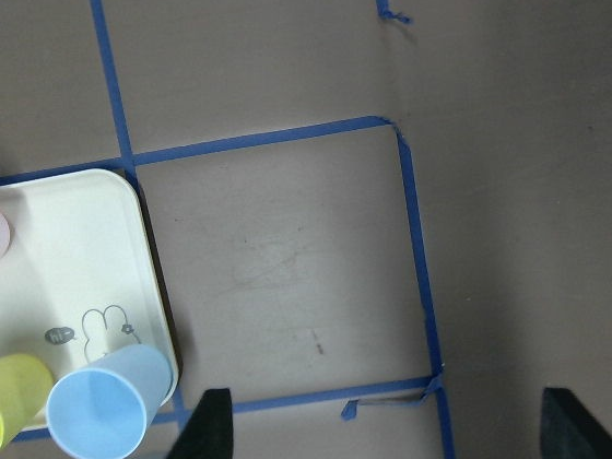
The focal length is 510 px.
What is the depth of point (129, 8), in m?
0.426
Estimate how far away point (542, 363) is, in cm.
45.5
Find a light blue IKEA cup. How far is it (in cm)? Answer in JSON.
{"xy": [103, 405], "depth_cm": 43.5}
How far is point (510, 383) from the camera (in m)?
0.458
